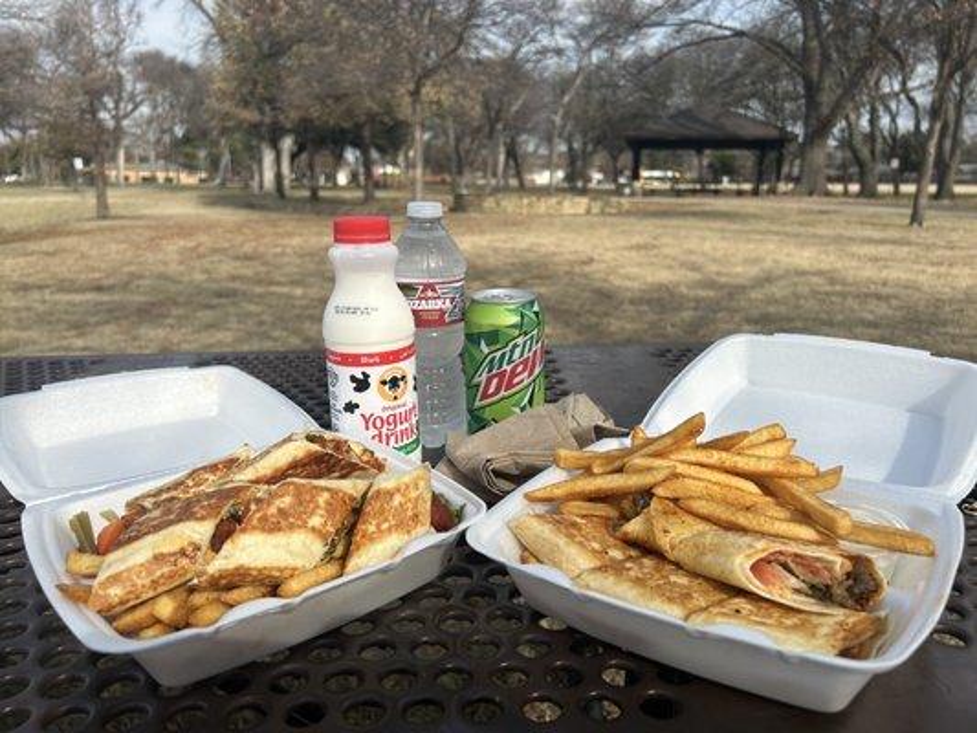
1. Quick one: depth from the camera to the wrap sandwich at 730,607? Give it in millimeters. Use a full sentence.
The wrap sandwich at 730,607 has a depth from the camera of 519 mm.
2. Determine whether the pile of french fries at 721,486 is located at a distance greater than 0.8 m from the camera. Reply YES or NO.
NO
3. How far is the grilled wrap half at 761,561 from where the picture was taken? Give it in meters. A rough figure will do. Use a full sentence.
The grilled wrap half at 761,561 is at a depth of 0.54 m.
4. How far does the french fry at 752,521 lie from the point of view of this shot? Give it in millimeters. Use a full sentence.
In this image, the depth of the french fry at 752,521 is roughly 568 mm.
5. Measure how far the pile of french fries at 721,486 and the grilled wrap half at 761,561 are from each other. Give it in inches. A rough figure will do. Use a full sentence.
The grilled wrap half at 761,561 lies at a distance from the pile of french fries at 721,486 of about 3 in.
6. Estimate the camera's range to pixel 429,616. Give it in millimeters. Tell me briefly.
In camera coordinates, pixel 429,616 has a depth of 590 mm.
